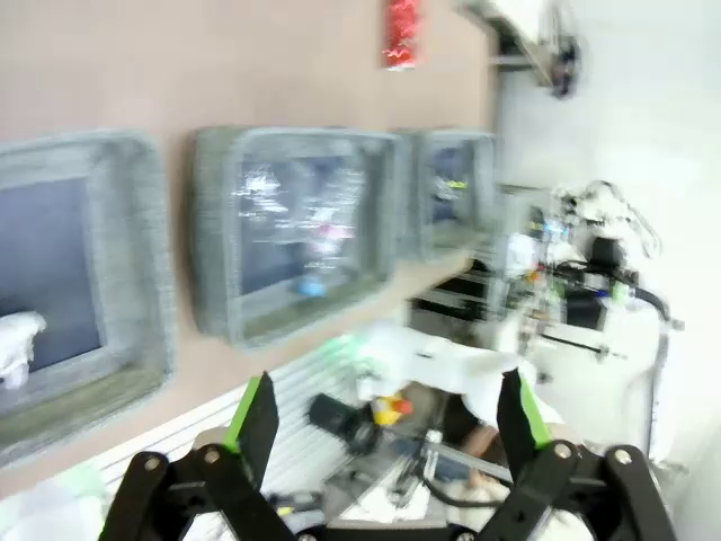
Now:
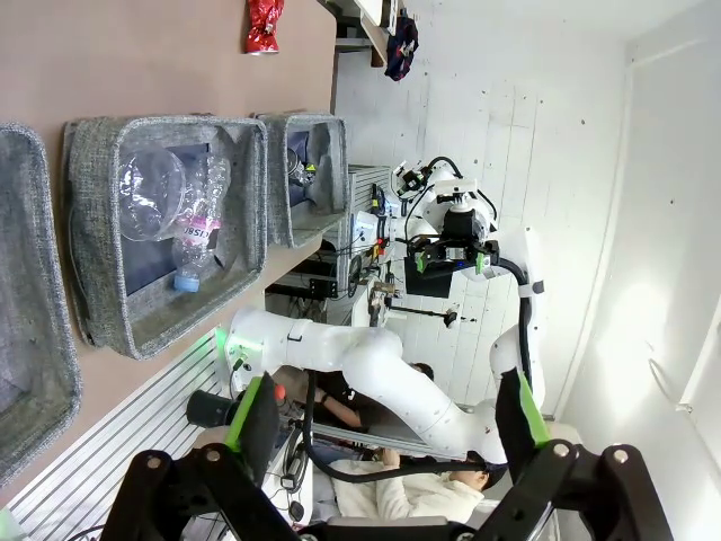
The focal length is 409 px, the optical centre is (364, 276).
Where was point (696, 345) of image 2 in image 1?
out of view
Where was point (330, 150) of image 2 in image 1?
[476, 168]
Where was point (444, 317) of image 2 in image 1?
[596, 351]
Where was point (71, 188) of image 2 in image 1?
[194, 189]
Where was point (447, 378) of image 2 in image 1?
[592, 416]
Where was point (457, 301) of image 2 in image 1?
[611, 336]
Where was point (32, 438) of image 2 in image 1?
[117, 404]
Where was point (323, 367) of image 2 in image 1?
[451, 388]
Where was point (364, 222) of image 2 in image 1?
[519, 245]
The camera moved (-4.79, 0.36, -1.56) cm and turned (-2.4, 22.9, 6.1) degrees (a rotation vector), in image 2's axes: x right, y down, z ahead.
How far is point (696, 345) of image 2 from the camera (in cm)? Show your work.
In image 1: out of view, so can't triangulate
Estimated depth ≈ 171.2 cm
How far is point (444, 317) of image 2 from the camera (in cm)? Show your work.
In image 1: (596, 351)
Lens distortion: too large to triangulate
Estimated depth ≈ 332.9 cm
